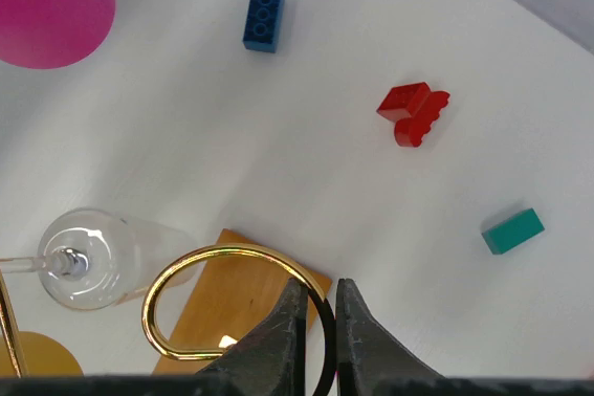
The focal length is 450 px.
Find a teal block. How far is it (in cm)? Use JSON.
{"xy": [521, 227], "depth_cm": 44.1}
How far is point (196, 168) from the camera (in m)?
0.47
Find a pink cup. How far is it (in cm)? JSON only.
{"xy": [33, 13], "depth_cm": 20.8}
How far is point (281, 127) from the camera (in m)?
0.47
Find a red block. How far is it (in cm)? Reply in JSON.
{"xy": [407, 96], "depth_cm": 43.1}
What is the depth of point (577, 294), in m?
0.46
